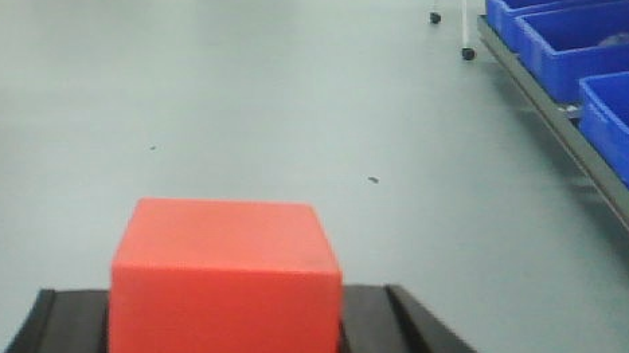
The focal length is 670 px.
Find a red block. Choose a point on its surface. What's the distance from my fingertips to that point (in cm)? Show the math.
Where the fingertips would meet: at (221, 316), depth ~ 12.0 cm
Red block: at (226, 301), depth ~ 10.4 cm
Forward = object depth - fingertip depth = 10.4 - 12.0 = -1.6 cm
Right of the fingertips ~ 0.1 cm
Down from the fingertips ~ -0.6 cm
Distance = sqrt(forward**2 + right**2 + down**2) = sqrt((-1.6)**2 + 0.1**2 + (-0.6)**2) = 1.7 cm
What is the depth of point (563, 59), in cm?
190.8
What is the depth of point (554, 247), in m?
1.681
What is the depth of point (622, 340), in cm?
141.2
